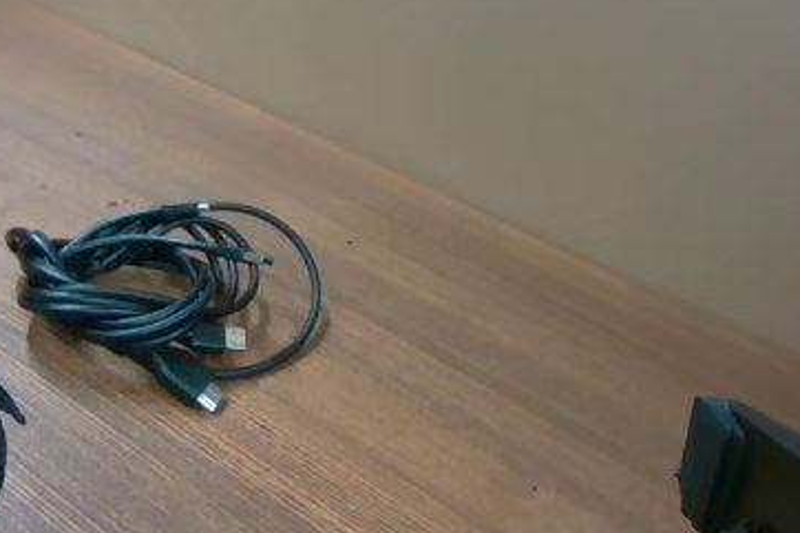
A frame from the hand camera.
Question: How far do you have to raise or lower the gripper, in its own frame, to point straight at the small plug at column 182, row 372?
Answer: down: 16.2 cm

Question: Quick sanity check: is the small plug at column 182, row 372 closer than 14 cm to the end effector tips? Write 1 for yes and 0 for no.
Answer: 0

